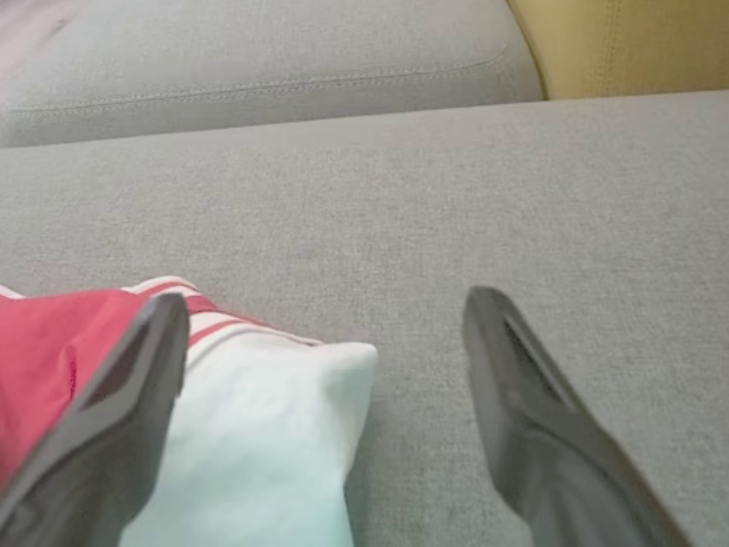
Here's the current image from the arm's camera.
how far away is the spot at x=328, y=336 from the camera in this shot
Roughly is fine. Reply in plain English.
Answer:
I'd say 29 cm.
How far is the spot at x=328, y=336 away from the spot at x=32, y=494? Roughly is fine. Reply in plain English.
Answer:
Close to 22 cm.
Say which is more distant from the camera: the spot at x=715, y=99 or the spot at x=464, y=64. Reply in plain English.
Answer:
The spot at x=464, y=64 is farther.
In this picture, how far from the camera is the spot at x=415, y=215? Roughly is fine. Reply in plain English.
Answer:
Around 35 cm.
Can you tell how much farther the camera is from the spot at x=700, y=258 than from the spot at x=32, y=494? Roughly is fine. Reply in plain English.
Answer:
Around 24 cm, I think.
